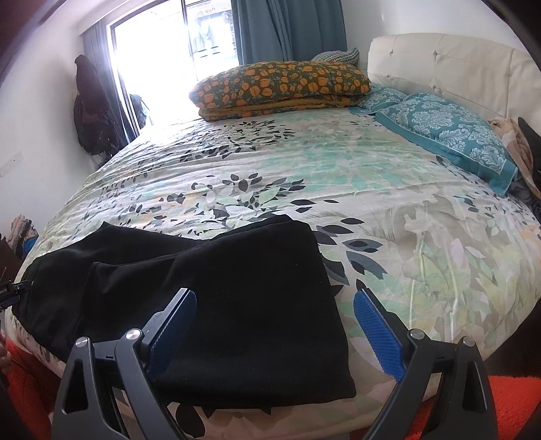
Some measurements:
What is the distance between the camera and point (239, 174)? ~17.2 in
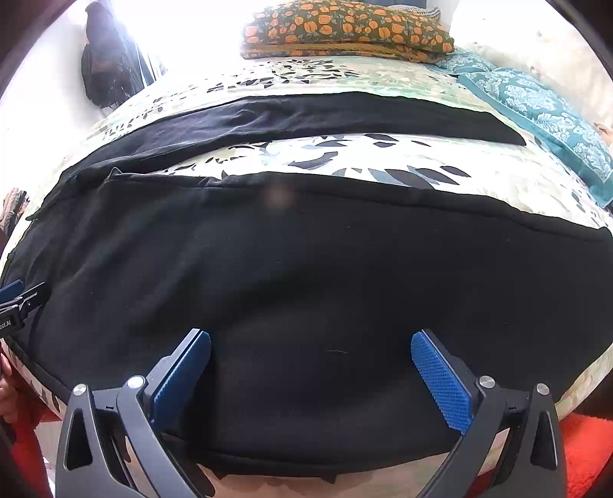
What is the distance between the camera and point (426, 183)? ~6.6 in
